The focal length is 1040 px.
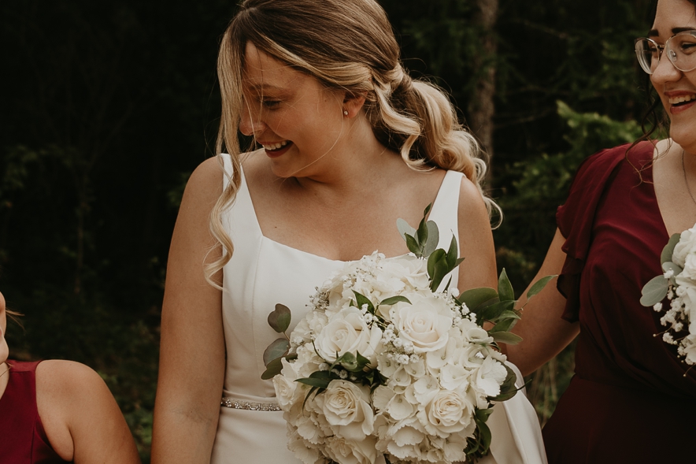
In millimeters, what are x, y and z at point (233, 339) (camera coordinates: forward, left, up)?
(2287, 254, -238)

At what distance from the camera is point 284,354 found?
2.02 metres

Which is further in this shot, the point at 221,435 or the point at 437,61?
the point at 437,61

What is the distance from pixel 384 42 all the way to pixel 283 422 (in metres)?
0.87

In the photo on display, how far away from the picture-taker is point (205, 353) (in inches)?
88.8

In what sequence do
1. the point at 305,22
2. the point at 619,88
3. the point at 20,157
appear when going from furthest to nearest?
the point at 20,157
the point at 619,88
the point at 305,22

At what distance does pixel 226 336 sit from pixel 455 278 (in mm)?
522

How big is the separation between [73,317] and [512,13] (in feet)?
16.3

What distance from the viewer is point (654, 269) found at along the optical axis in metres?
2.15

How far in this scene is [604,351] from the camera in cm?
225

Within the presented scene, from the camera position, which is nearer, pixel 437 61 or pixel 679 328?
pixel 679 328

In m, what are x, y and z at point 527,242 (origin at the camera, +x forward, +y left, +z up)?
(7.34, -1.24, -0.08)

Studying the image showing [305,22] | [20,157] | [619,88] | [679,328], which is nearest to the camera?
[679,328]

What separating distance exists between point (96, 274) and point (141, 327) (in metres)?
1.31

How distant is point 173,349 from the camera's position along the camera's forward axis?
2242 millimetres

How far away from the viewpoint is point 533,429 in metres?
2.19

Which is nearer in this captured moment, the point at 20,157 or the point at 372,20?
the point at 372,20

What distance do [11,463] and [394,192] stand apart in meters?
1.05

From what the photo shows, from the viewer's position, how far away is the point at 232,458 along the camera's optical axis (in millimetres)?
2303

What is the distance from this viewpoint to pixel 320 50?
7.20 feet

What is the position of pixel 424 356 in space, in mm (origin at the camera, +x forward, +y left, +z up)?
(1870, -137, -225)

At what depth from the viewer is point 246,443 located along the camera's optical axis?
2.29 metres

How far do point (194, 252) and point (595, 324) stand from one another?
0.88m
